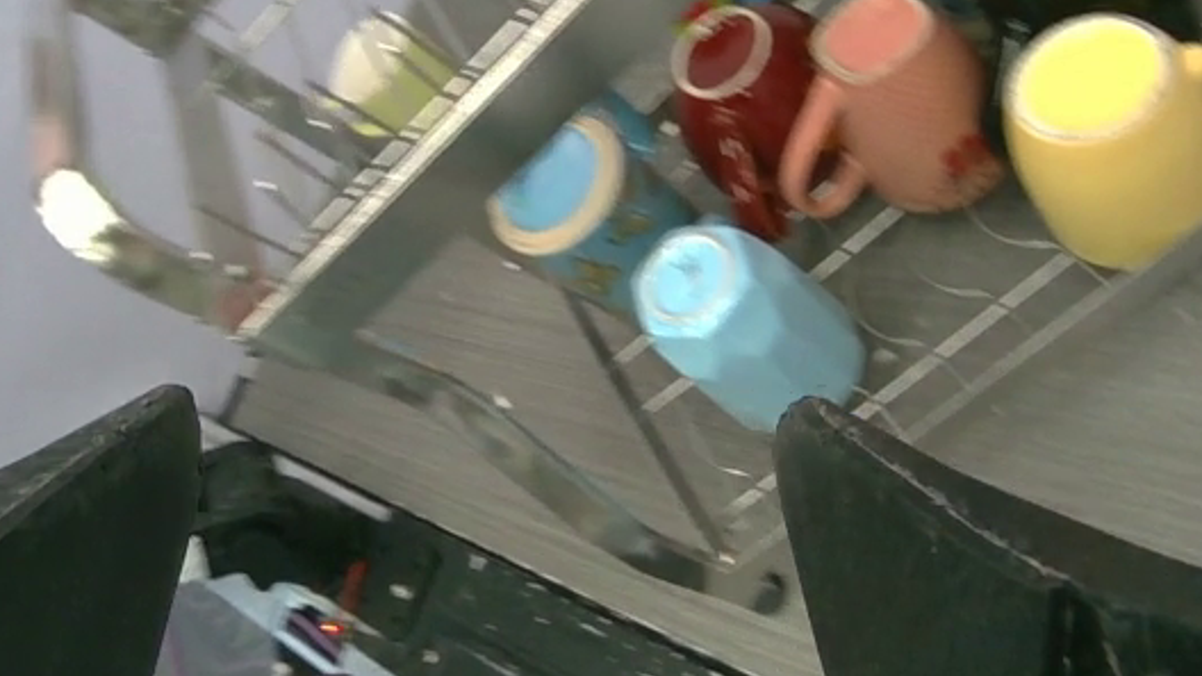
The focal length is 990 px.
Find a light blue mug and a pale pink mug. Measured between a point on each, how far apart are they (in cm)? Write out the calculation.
Light blue mug: pixel (741, 319), depth ≈ 44.5 cm
Pale pink mug: pixel (895, 101), depth ≈ 45.3 cm
Gap in the image plane ≈ 12.5 cm
Depth gap = 45.3 - 44.5 = 0.8 cm
Total distance = √(gap in the image plane² + depth gap²) = √(12.5² + 0.8²) = 12.5 cm
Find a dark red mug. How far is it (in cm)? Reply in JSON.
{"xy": [741, 55], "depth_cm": 52.8}
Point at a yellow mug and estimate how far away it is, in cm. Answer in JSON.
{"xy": [1130, 142], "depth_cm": 37.1}
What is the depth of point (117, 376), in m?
0.939
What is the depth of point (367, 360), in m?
0.379
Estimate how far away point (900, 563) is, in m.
0.104
